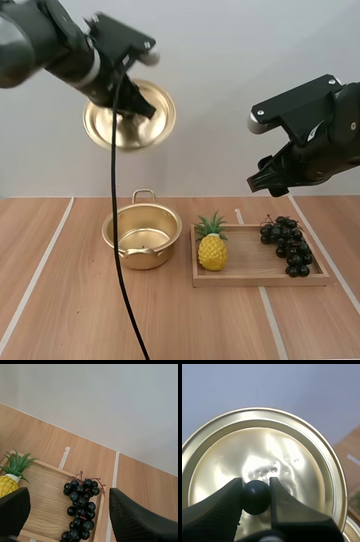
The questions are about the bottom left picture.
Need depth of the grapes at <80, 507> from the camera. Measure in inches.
12.0 inches

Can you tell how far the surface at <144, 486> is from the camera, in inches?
18.2 inches

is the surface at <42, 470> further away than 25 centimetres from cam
Yes

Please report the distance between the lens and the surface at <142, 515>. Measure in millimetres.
70 millimetres

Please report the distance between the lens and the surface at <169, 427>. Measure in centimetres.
37.9 centimetres

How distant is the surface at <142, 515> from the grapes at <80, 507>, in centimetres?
25.3 centimetres

